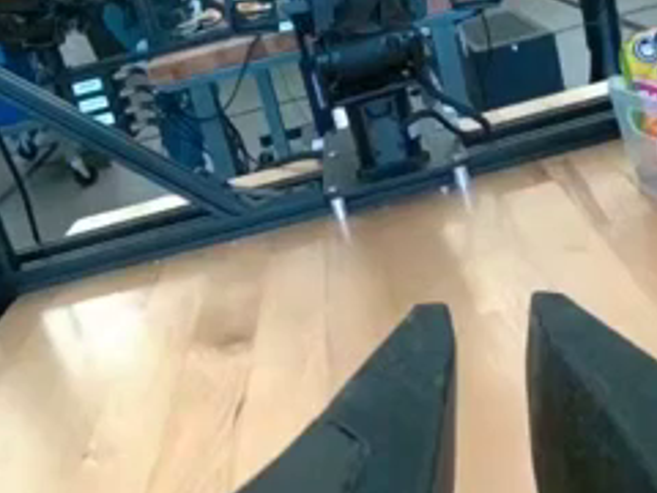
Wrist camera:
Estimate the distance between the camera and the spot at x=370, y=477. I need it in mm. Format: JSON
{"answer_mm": 67}
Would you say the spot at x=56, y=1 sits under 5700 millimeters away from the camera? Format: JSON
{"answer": true}
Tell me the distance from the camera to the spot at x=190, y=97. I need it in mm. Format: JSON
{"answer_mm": 2106}
